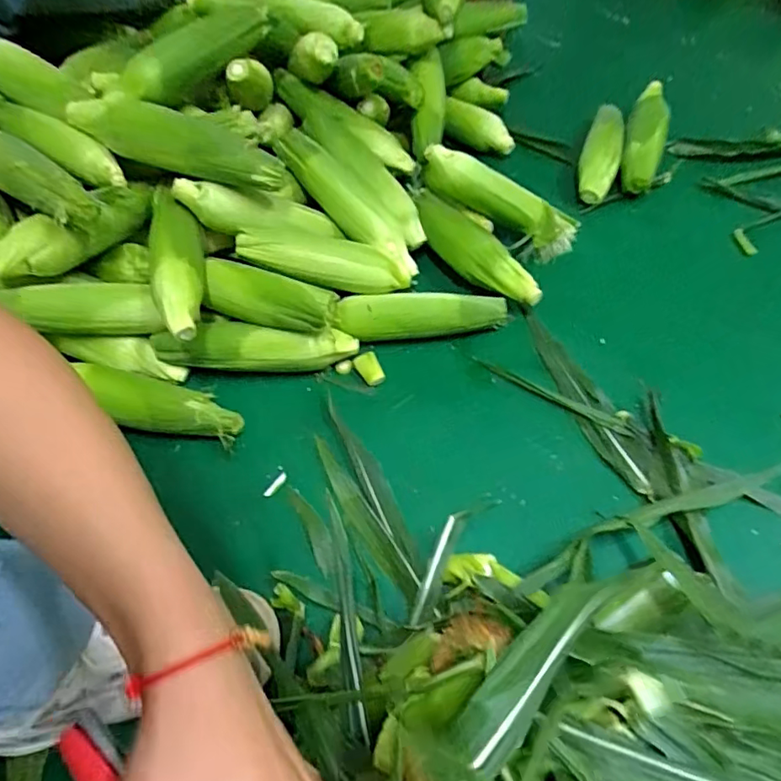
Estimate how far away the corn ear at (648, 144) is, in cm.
81.5
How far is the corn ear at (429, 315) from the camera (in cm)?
62.6
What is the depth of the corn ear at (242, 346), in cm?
61.0
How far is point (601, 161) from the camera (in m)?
0.781
